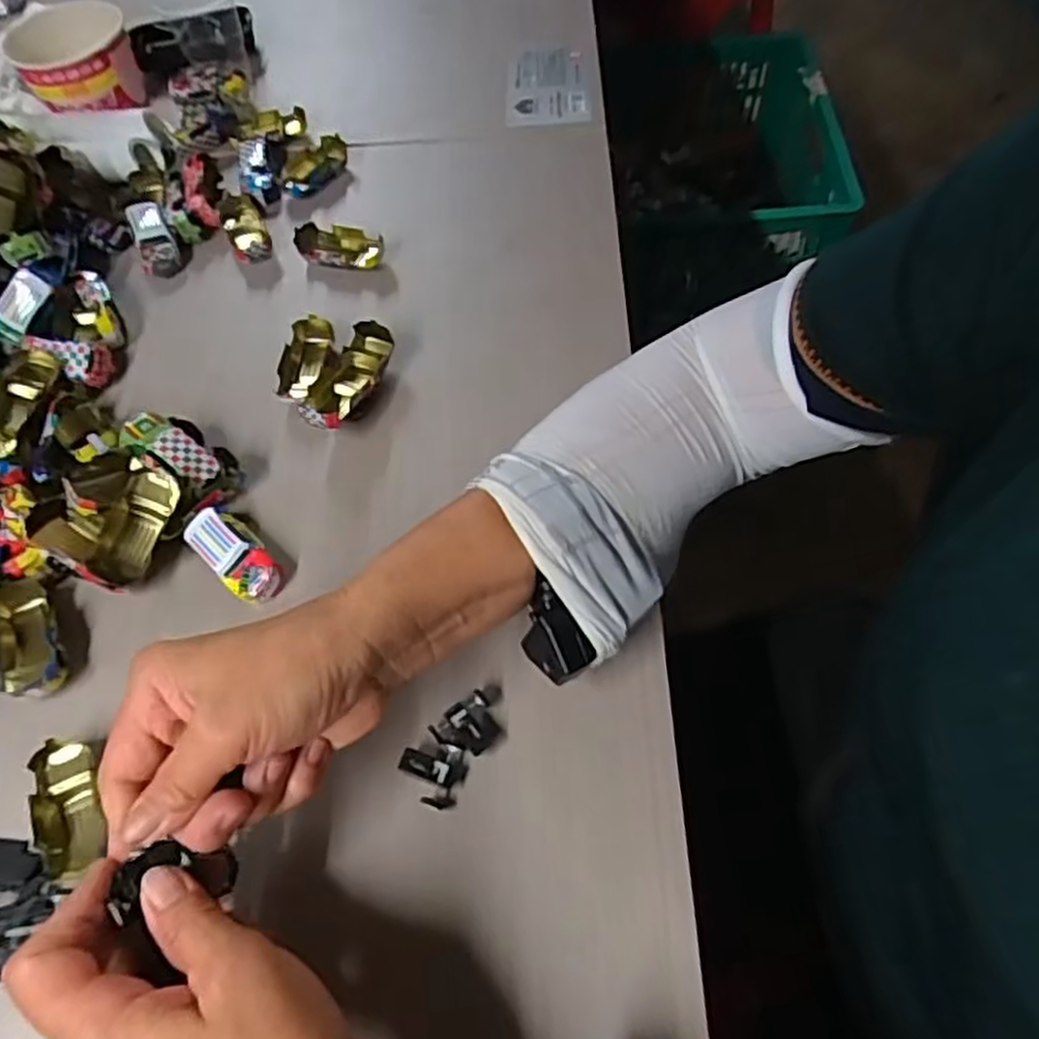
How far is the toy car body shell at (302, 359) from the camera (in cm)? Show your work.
Edge pixels: (321, 317), (291, 401)
Physical size ≈ 5.8 cm
Apparent size = √((321 - 291)² + (401 - 317)²) = 89 px
Focal length ≈ 760 px
Distance from the camera = focal length · physical size / apparent size = 760 · 5.8 / 89 = 49.5 cm
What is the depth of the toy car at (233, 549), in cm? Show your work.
Edge pixels: (198, 512), (274, 597)
Physical size ≈ 6.3 cm
Apparent size = √((274 - 198)² + (597 - 512)²) = 114 px
Distance from the camera = focal length · physical size / apparent size = 760 · 6.3 / 114 = 42.0 cm
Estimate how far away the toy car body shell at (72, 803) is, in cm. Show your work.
Edge pixels: (63, 740), (70, 886)
Physical size ≈ 6.9 cm
Apparent size = √((70 - 63)² + (886 - 740)²) = 146 px
Distance from the camera = focal length · physical size / apparent size = 760 · 6.9 / 146 = 35.9 cm
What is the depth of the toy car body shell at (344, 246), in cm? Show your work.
Edge pixels: (293, 241), (384, 252)
Physical size ≈ 6.6 cm
Apparent size = √((384 - 293)² + (252 - 241)²) = 92 px
Distance from the camera = focal length · physical size / apparent size = 760 · 6.6 / 92 = 54.5 cm
